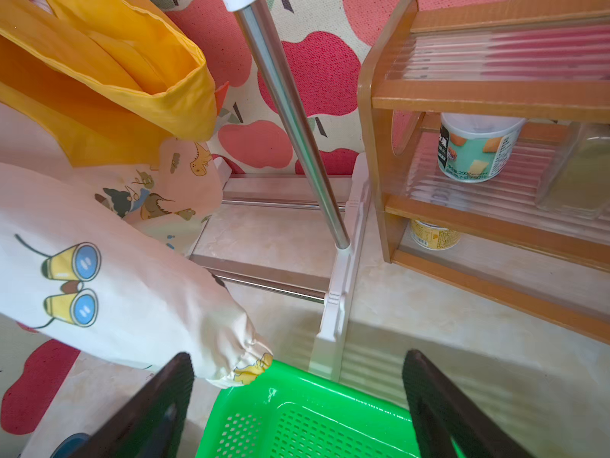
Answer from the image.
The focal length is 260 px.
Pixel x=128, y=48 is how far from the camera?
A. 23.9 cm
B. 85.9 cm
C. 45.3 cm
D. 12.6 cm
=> A. 23.9 cm
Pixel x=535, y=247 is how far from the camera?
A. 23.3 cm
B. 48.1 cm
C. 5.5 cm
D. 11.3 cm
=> A. 23.3 cm
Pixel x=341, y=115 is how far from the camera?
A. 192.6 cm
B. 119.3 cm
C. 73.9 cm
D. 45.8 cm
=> D. 45.8 cm
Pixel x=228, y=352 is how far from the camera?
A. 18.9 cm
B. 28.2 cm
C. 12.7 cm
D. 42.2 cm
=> A. 18.9 cm
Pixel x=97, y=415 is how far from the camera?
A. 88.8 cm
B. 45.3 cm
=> B. 45.3 cm
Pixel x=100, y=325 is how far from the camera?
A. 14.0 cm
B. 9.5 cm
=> A. 14.0 cm
